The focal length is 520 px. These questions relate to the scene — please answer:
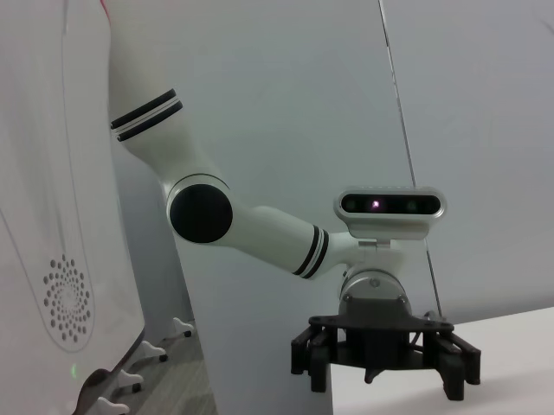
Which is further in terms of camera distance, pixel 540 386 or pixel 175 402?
pixel 175 402

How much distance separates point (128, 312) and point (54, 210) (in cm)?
8.9

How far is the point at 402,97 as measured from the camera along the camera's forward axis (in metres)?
0.801

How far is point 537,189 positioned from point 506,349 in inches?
10.16

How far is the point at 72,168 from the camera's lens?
0.277 meters

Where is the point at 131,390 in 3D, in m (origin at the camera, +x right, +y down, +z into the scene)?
(-0.672, 0.806, 2.345)

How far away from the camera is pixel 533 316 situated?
77.3 centimetres

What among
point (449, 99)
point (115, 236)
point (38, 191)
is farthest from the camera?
point (449, 99)

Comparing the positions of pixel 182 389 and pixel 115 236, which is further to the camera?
pixel 182 389

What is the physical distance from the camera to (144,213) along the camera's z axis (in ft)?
7.592

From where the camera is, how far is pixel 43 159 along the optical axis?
25.0 cm

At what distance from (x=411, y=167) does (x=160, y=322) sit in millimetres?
2235

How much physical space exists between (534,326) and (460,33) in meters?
0.436

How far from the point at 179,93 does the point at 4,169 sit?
0.629 metres

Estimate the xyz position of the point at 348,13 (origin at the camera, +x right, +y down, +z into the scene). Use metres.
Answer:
(0.098, -0.293, 0.790)

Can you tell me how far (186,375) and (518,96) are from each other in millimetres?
2001

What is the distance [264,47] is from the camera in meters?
0.805

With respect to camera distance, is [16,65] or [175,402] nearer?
[16,65]

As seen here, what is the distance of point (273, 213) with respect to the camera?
53.7cm

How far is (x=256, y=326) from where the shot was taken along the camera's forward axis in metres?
0.857

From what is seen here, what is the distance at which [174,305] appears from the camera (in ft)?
9.022

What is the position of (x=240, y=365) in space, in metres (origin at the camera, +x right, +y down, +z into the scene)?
(-0.070, 0.258, 0.867)

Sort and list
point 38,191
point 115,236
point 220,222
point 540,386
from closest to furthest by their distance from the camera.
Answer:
point 38,191 < point 115,236 < point 220,222 < point 540,386
